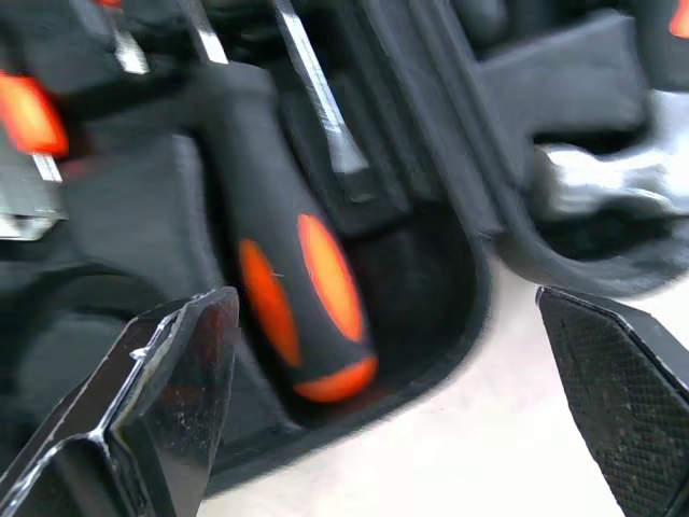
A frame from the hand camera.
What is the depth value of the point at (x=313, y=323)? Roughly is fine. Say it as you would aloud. Eleven centimetres
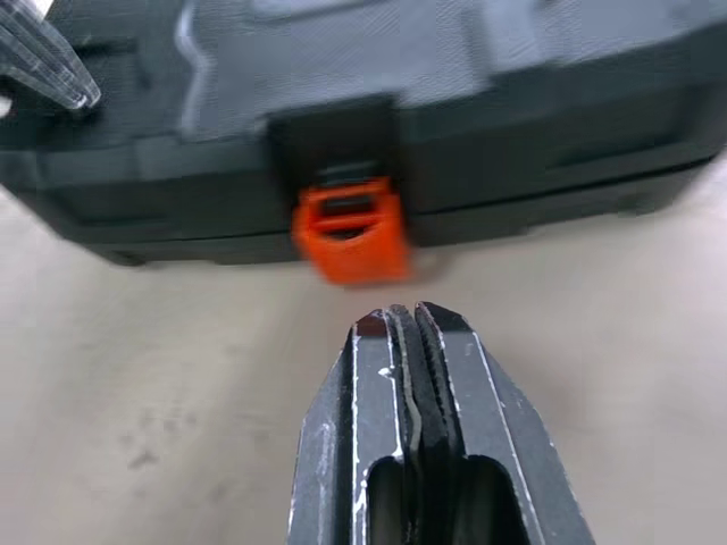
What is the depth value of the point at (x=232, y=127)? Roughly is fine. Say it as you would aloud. Twelve centimetres
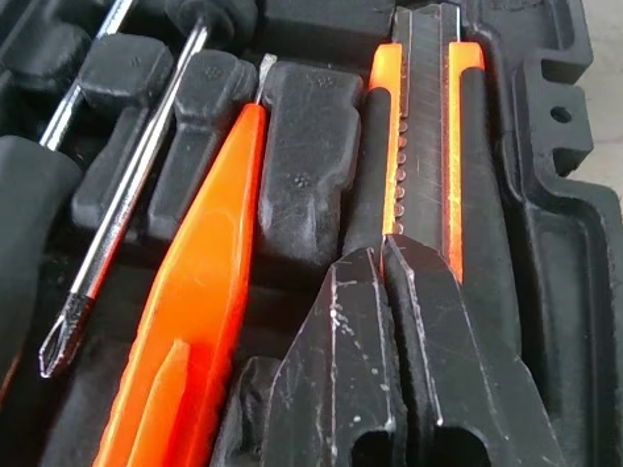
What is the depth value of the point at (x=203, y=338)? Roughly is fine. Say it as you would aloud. Nine centimetres
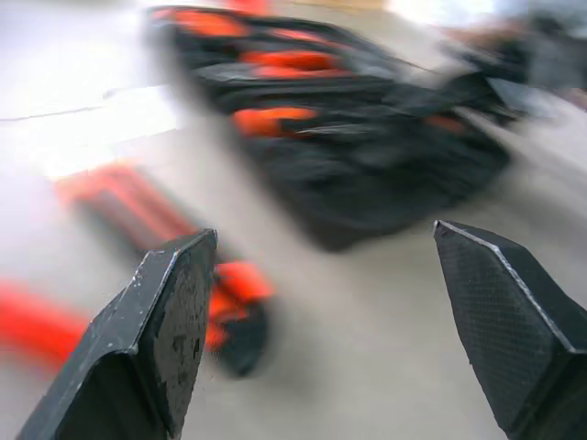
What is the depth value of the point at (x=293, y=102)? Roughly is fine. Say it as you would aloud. Twenty-seven centimetres
